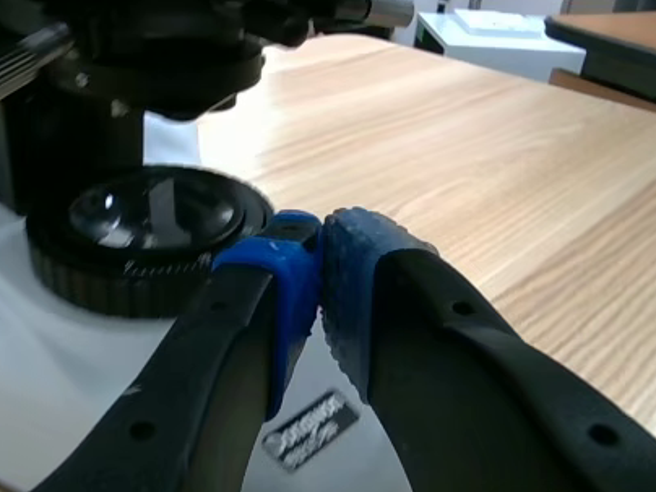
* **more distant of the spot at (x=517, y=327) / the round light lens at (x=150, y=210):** the spot at (x=517, y=327)
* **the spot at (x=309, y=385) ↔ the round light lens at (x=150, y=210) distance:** 2.4 inches
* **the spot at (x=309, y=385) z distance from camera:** 6.1 inches
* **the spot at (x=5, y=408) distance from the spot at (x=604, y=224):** 13.4 inches
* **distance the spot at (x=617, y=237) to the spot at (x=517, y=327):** 4.8 inches
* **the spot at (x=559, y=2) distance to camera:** 109.8 inches
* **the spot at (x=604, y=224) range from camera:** 15.2 inches
